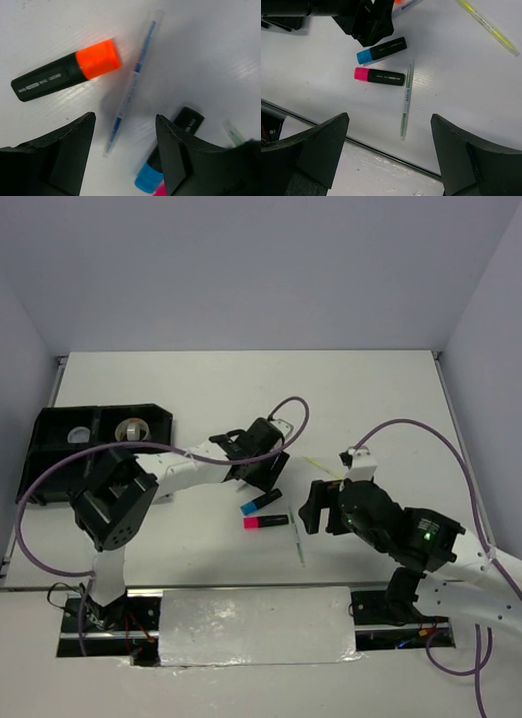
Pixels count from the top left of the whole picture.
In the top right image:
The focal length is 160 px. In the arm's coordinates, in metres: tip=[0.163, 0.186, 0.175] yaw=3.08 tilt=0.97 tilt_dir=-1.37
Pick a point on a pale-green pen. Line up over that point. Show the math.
Pale-green pen: pixel (405, 100)
Where the gripper would land: (423, 111)
Error right in the image ≈ -0.031 m
Error up in the image ≈ 0.022 m
Image right, in the arm's axes = (cos(yaw), sin(yaw)) = (cos(3.08), sin(3.08)) = (-0.998, 0.062)
Image up, in the arm's axes = (-sin(yaw), cos(yaw)) = (-0.062, -0.998)
Move = error right × image right + error up × image up = -0.031 × (-0.998, 0.062) + 0.022 × (-0.062, -0.998) = (0.030, -0.024) m
New position = tip + move = (0.163, 0.186) + (0.030, -0.024) = (0.193, 0.162) m
Length of the move = √(0.030² + (-0.024)²) = 0.038 m
Lined up already (within 0.02 m)? 0.038 ≥ 0.02, so no
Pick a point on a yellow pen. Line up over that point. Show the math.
Yellow pen: pixel (487, 26)
Where the gripper would land: (423, 111)
Error right in the image ≈ 0.111 m
Error up in the image ≈ 0.144 m
Image right, in the arm's axes = (cos(yaw), sin(yaw)) = (cos(3.08), sin(3.08)) = (-0.998, 0.062)
Image up, in the arm's axes = (-sin(yaw), cos(yaw)) = (-0.062, -0.998)
Move = error right × image right + error up × image up = 0.111 × (-0.998, 0.062) + 0.144 × (-0.062, -0.998) = (-0.120, -0.137) m
New position = tip + move = (0.163, 0.186) + (-0.120, -0.137) = (0.043, 0.049) m
Length of the move = √((-0.120)² + (-0.137)²) = 0.182 m
Lined up already (within 0.02 m)? 0.182 ≥ 0.02, so no
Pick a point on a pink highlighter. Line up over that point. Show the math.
Pink highlighter: pixel (379, 76)
Where the gripper would land: (423, 111)
Error right in the image ≈ -0.080 m
Error up in the image ≈ 0.069 m
Image right, in the arm's axes = (cos(yaw), sin(yaw)) = (cos(3.08), sin(3.08)) = (-0.998, 0.062)
Image up, in the arm's axes = (-sin(yaw), cos(yaw)) = (-0.062, -0.998)
Move = error right × image right + error up × image up = -0.080 × (-0.998, 0.062) + 0.069 × (-0.062, -0.998) = (0.076, -0.074) m
New position = tip + move = (0.163, 0.186) + (0.076, -0.074) = (0.239, 0.112) m
Length of the move = √(0.076² + (-0.074)²) = 0.106 m
Lined up already (within 0.02 m)? 0.106 ≥ 0.02, so no
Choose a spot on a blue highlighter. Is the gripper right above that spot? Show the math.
Blue highlighter: pixel (382, 50)
Where the gripper would land: (423, 111)
Error right in the image ≈ -0.075 m
Error up in the image ≈ 0.119 m
Image right, in the arm's axes = (cos(yaw), sin(yaw)) = (cos(3.08), sin(3.08)) = (-0.998, 0.062)
Image up, in the arm's axes = (-sin(yaw), cos(yaw)) = (-0.062, -0.998)
Move = error right × image right + error up × image up = -0.075 × (-0.998, 0.062) + 0.119 × (-0.062, -0.998) = (0.067, -0.123) m
New position = tip + move = (0.163, 0.186) + (0.067, -0.123) = (0.230, 0.063) m
Length of the move = √(0.067² + (-0.123)²) = 0.140 m
Lined up (within 0.02 m)? 0.140 ≥ 0.02, so no
